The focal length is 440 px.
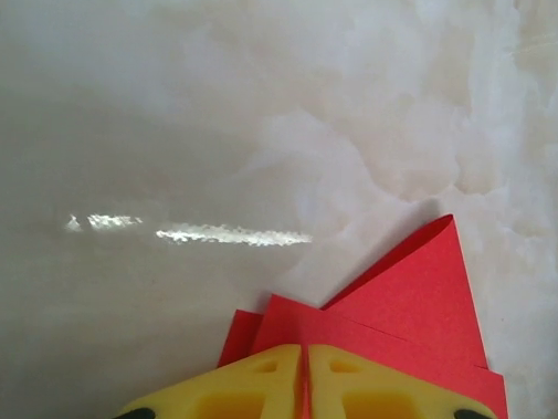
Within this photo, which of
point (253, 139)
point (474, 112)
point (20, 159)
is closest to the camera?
point (20, 159)

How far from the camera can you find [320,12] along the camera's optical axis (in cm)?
9.0

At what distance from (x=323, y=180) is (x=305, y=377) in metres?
0.041

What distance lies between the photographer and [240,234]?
3.32 inches

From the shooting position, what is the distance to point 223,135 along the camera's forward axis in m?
0.080

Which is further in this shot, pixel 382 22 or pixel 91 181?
pixel 382 22

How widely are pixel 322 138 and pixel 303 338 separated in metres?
0.043

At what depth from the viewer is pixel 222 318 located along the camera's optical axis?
84mm

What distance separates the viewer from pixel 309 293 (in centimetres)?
9.5

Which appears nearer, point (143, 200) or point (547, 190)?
point (143, 200)

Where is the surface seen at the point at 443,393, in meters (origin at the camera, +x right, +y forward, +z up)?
(0.026, 0.068, -0.029)

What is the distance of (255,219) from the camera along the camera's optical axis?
0.282 ft

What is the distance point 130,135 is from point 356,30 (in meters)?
0.055

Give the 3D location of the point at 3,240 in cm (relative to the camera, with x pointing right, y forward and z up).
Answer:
(-3.9, 6.3, -0.4)

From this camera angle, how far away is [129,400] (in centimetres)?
7.5

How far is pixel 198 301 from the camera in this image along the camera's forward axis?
8.1 centimetres

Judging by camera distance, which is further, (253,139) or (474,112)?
(474,112)

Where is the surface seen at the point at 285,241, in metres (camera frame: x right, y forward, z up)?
(0.001, 0.090, -0.007)

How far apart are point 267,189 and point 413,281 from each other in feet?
0.159

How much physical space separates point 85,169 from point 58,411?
0.124ft

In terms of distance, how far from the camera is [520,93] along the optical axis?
5.41 inches

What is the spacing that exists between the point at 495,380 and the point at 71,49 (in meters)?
0.149

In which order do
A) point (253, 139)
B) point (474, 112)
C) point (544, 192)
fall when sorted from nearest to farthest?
point (253, 139), point (474, 112), point (544, 192)
